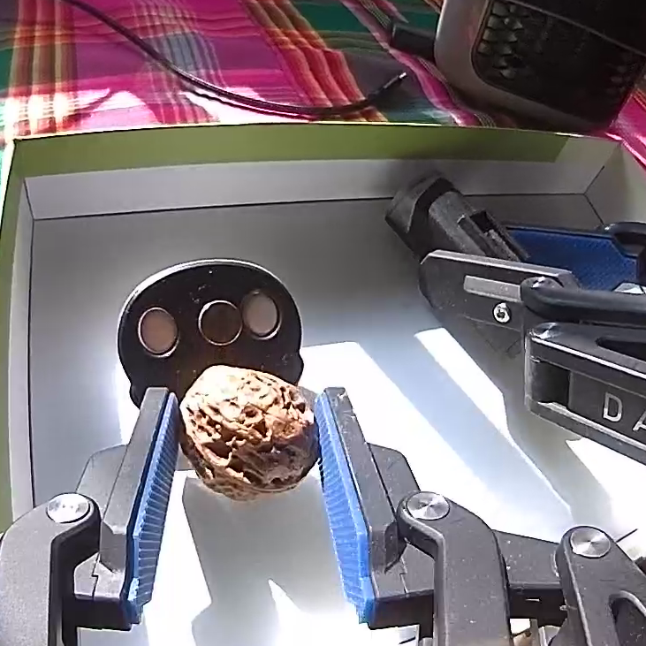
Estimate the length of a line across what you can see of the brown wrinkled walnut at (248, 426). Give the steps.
Real size ≈ 2.9 cm
Endpoints: (248, 368), (248, 499)
Size in the image = 499 − 368 = 131 px
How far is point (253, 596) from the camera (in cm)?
11.0
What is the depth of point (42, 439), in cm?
12.5
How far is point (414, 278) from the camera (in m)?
0.17
